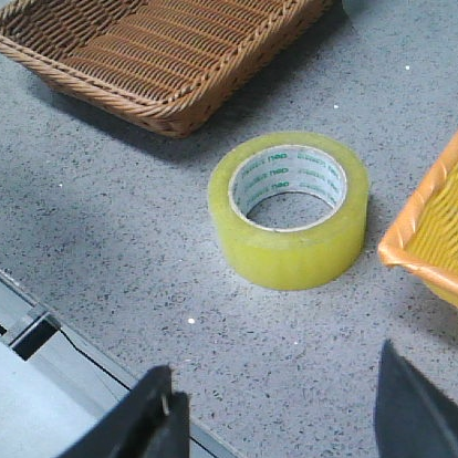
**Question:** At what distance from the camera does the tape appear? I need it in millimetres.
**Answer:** It's about 408 millimetres away.

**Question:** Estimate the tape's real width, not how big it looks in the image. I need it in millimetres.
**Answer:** roughly 103 millimetres

